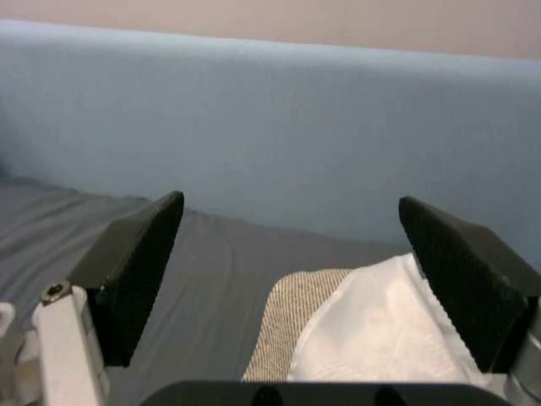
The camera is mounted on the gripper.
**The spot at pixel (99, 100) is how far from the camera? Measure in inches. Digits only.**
30.5

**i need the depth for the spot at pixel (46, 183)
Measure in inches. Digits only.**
32.5

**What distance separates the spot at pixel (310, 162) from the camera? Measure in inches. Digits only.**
28.5

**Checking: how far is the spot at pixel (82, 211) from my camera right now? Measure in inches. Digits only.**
26.7

